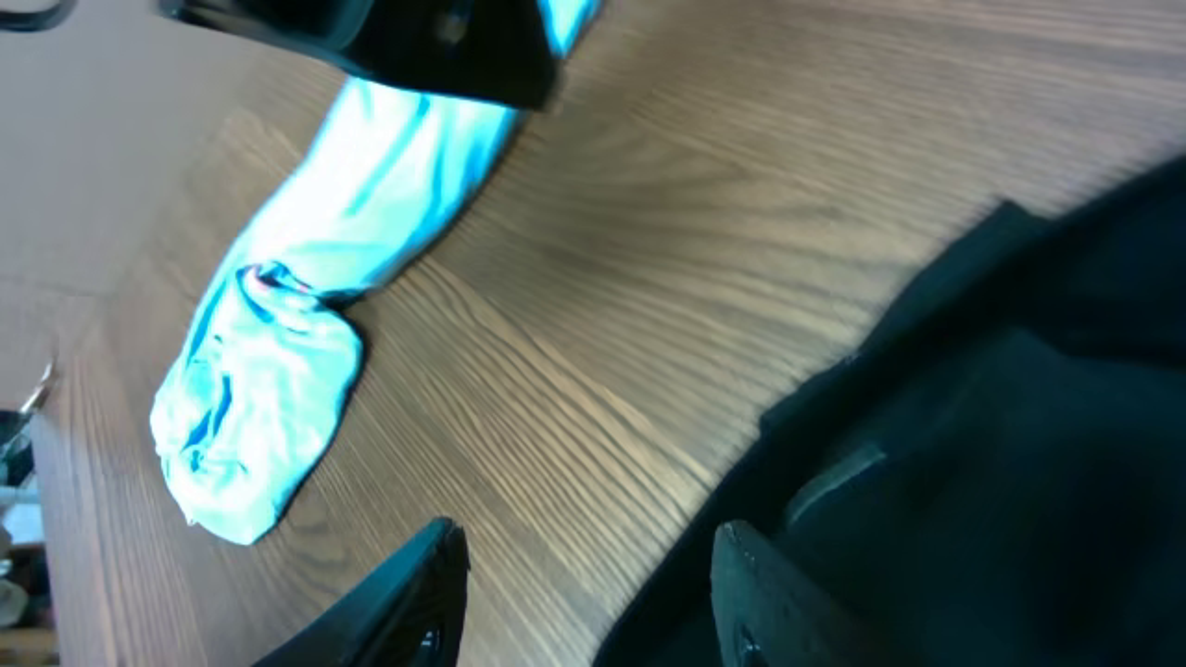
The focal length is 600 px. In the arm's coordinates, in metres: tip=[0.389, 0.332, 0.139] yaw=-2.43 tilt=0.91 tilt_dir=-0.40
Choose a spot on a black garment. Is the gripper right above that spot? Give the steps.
Black garment: pixel (953, 488)
Going straight down, the gripper lands at: (792, 555)
Gap right in the picture: about 0.054 m
Gap up in the picture: about 0.021 m
Picture right, in the arm's axes = (cos(yaw), sin(yaw)) = (cos(-2.43), sin(-2.43)) = (-0.757, -0.653)
Picture up, in the arm's axes = (-sin(yaw), cos(yaw)) = (0.653, -0.757)
Move = gap right * picture right + gap up * picture up = 0.054 * (-0.757, -0.653) + 0.021 * (0.653, -0.757) = (-0.027, -0.051) m
Target = tip + move = (0.389, 0.332) + (-0.027, -0.051) = (0.362, 0.281) m
Length of the move = sqrt((-0.027)^2 + (-0.051)^2) = 0.058 m
Lined up (within 0.02 m)? 0.058 >= 0.02, so no
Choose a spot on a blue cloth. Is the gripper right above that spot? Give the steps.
Blue cloth: pixel (262, 377)
Going straight down, the gripper lands at: (792, 555)
Gap right in the picture: about -0.331 m
Gap up in the picture: about 0.107 m
Picture right, in the arm's axes = (cos(yaw), sin(yaw)) = (cos(-2.43), sin(-2.43)) = (-0.757, -0.653)
Picture up, in the arm's axes = (-sin(yaw), cos(yaw)) = (0.653, -0.757)
Move = gap right * picture right + gap up * picture up = -0.331 * (-0.757, -0.653) + 0.107 * (0.653, -0.757) = (0.320, 0.135) m
Target = tip + move = (0.389, 0.332) + (0.320, 0.135) = (0.709, 0.467) m
Length of the move = sqrt(0.320^2 + 0.135^2) = 0.347 m
Lined up (within 0.02 m)? 0.347 >= 0.02, so no
